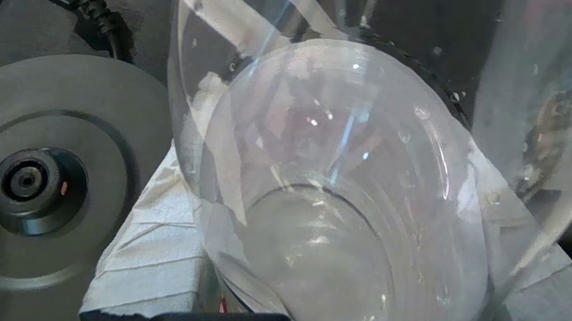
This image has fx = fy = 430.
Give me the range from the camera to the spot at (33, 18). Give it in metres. Approximately 0.230 m.
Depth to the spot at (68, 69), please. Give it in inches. About 8.1 in.
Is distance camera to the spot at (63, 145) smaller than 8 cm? no
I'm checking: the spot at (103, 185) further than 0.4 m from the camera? no
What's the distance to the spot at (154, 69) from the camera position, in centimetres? 22.5 cm from the camera.
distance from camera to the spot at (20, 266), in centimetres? Its depth is about 17.3 cm.
